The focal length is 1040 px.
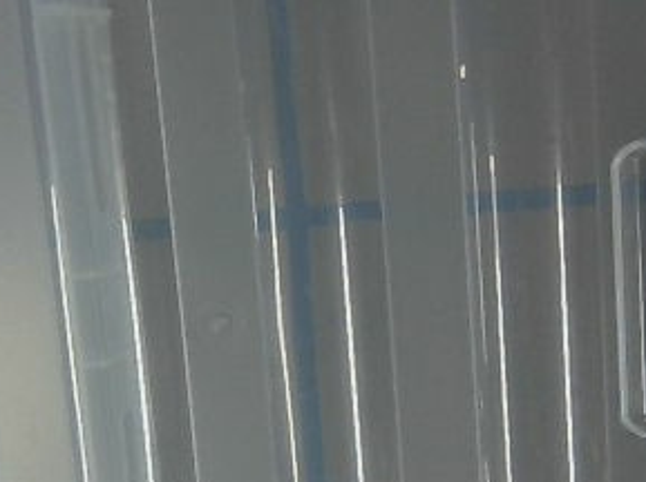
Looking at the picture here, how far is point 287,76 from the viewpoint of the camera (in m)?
0.48

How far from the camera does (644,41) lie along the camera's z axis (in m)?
0.47

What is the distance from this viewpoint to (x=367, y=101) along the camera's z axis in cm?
47.6

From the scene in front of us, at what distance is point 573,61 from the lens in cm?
47.3

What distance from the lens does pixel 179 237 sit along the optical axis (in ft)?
1.59

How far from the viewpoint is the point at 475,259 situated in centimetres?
48.3

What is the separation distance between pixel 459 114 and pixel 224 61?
10.9 cm

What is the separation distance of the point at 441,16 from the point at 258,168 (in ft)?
0.35

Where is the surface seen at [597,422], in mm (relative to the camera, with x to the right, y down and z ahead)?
(131, 87, 491)

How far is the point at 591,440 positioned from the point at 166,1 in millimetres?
284

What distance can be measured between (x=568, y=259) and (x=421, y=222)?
71mm

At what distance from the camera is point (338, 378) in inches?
19.31

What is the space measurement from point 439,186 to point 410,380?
0.304 feet

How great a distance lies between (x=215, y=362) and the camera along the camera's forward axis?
0.49 meters

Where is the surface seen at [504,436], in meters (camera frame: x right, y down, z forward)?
(0.086, 0.093, 0.492)

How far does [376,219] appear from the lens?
0.48 m

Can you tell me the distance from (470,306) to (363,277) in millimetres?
52

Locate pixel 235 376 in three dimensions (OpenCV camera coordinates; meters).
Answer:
(-0.041, 0.064, 0.490)
